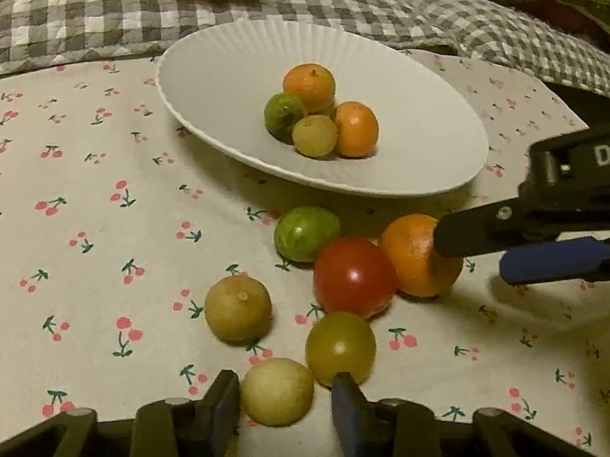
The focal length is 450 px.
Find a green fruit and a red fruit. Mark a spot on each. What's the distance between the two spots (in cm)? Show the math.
Green fruit: at (307, 228), depth ≈ 20.4 cm
Red fruit: at (353, 277), depth ≈ 18.7 cm
Gap across the image ≈ 2.9 cm
Depth gap = 20.4 − 18.7 = 1.7 cm
Distance = √(gap across the image² + depth gap²) = √(2.9² + 1.7²) = 3.4 cm
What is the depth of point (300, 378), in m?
0.159
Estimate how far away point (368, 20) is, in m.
0.385
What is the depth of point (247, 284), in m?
0.176
